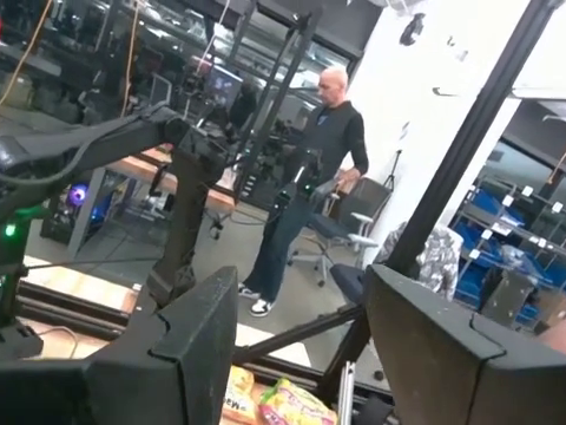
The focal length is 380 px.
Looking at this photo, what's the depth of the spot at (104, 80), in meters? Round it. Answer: around 3.89 meters
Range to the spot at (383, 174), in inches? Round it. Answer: around 166 inches
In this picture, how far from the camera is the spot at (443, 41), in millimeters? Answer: around 3902 millimeters
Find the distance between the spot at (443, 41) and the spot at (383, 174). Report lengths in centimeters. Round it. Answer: around 144 centimeters
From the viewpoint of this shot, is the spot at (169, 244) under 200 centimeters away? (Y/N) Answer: Y
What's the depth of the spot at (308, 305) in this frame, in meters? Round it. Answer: around 3.11 meters
